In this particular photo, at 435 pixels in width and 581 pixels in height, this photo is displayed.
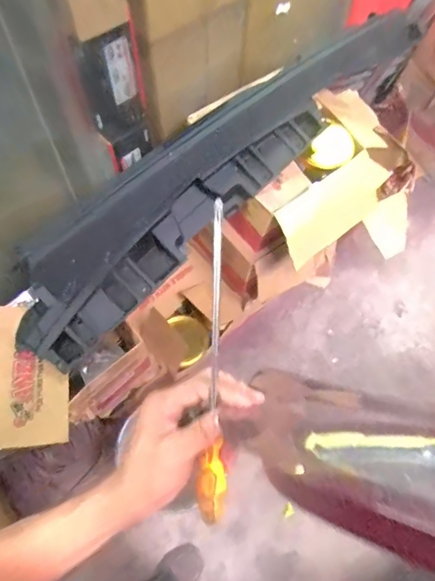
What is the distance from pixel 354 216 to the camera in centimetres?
104.7

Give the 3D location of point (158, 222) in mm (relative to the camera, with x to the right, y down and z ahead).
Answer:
(-131, -151, 903)

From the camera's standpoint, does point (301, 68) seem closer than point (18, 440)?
No

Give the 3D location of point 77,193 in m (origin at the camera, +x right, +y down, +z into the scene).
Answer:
(-0.384, -0.266, 1.127)

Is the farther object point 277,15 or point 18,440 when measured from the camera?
point 277,15

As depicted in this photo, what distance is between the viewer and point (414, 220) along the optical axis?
169.8 centimetres

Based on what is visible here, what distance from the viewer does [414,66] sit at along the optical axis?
147.8cm

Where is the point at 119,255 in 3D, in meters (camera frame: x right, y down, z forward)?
(-0.217, -0.077, 0.902)

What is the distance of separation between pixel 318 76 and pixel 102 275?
26.27 inches

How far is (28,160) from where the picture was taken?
1.005 m

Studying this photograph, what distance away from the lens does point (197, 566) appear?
1.096m

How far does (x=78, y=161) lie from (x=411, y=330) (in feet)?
4.143

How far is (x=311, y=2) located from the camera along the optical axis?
43.44 inches

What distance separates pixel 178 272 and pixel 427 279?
1.006 meters

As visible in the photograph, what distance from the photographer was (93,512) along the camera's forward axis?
340 mm

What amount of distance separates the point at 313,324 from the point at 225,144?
785 mm

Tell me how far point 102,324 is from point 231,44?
751 millimetres

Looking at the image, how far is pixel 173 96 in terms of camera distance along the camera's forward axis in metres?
1.025

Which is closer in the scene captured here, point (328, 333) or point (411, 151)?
point (328, 333)

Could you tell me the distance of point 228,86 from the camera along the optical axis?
3.593ft

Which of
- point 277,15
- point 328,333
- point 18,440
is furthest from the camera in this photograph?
point 328,333

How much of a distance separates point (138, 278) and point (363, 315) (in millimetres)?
931

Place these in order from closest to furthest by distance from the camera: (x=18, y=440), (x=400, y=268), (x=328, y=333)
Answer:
(x=18, y=440), (x=328, y=333), (x=400, y=268)
